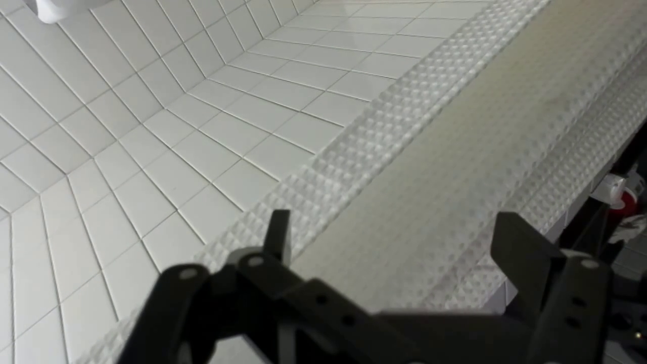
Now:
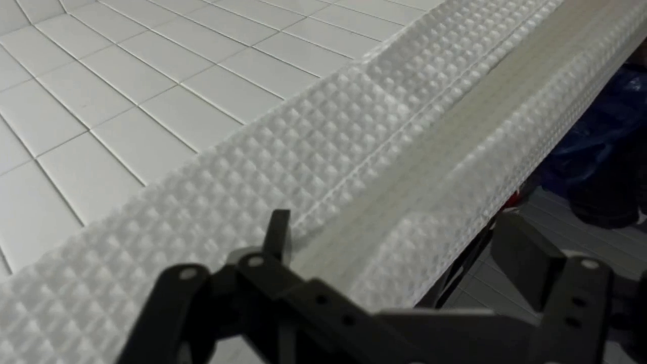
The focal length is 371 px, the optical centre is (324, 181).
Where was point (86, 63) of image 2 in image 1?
[176, 151]
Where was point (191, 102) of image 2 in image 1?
[251, 173]
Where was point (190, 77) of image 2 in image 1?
[251, 149]
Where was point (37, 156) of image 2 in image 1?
[142, 237]
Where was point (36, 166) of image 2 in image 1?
[141, 245]
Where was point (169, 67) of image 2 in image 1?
[235, 143]
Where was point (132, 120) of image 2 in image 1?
[207, 196]
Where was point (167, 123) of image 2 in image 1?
[232, 195]
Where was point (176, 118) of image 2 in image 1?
[239, 189]
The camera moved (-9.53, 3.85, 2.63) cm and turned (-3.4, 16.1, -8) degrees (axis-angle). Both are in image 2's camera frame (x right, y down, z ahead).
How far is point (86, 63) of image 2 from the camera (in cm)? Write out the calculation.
Same point in image 1: (176, 151)
Lens distortion: small
Corrected for the turn = (176, 151) rotated by (3.4, -16.1, 8) degrees = (43, 89)
Parallax in x = 43 - 86 = -43 px
Pixels from centre = 43 - 324 = -281 px
Depth = (focal length * move right - pixels from centre * move ahead) / parallax = (371 * (-9.53) - (-281) * 2.63) / (-43) = (-3535.63 - (-739.03)) / (-43) = -2796.6 / (-43) = 65.0 cm
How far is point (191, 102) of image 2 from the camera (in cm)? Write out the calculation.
Same point in image 1: (251, 173)
Lens distortion: small
Corrected for the turn = (251, 173) rotated by (3.4, -16.1, 8) degrees = (137, 130)
Parallax in x = 137 - 191 = -54 px
Pixels from centre = 137 - 324 = -187 px
Depth = (focal length * move right - pixels from centre * move ahead) / parallax = (371 * (-9.53) - (-187) * 2.63) / (-54) = (-3535.63 - (-491.81)) / (-54) = -3043.82 / (-54) = 56.4 cm
